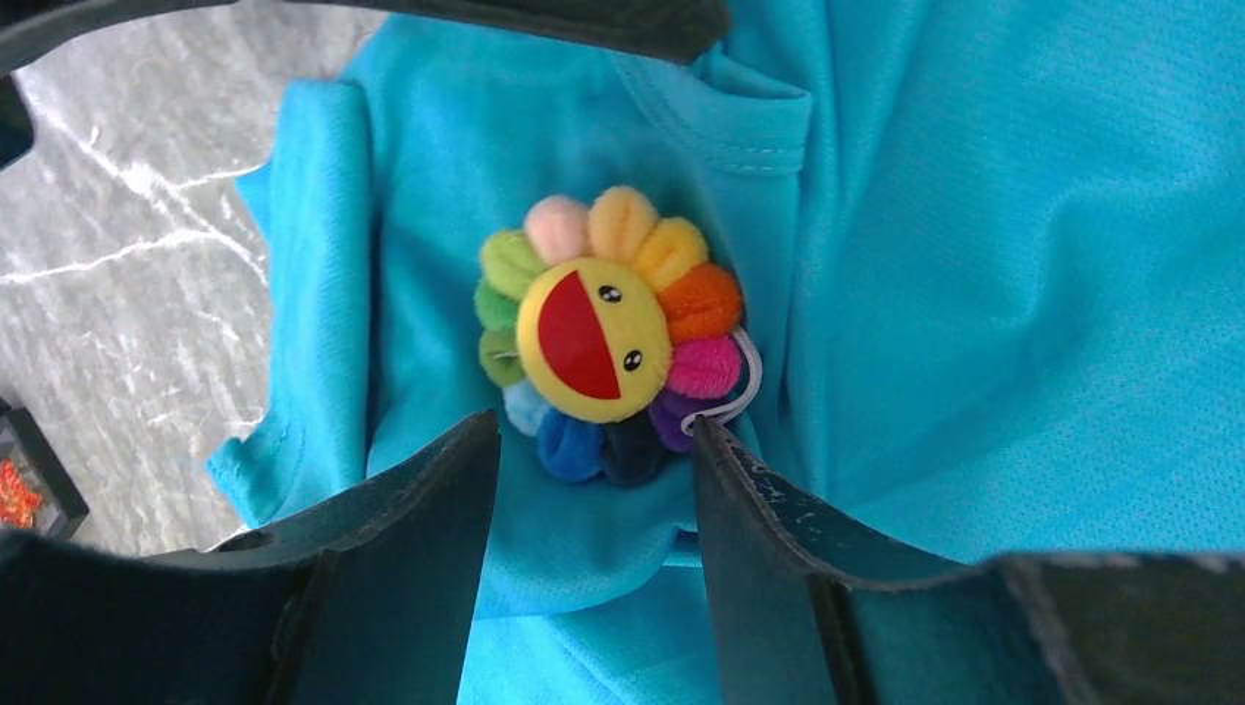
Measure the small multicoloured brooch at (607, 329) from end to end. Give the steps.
Physical size ≈ 6.7 cm
Endpoints: (527, 218), (691, 445)
Size in pixels = √((691 − 527)² + (445 − 218)²) = 280 px
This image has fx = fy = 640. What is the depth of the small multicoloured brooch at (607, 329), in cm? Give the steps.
Depth = focal length × physical size / size in pixels = 640 × 6.7 / 280 = 15.3 cm
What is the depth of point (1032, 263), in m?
0.128
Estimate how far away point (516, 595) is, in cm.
15.3
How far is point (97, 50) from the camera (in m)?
0.253
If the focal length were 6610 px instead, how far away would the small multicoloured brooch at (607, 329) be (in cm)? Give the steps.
Depth = focal length × physical size / size in pixels = 6610 × 6.7 / 280 = 158.2 cm
